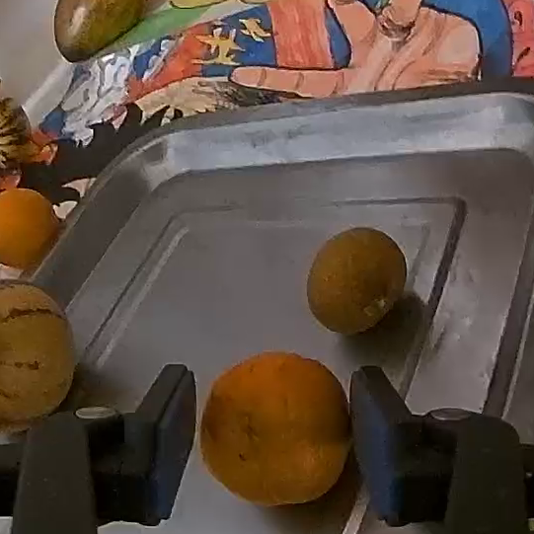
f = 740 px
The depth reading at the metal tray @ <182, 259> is 27 cm.
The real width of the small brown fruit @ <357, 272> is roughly 3 cm.
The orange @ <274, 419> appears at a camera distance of 15 cm.
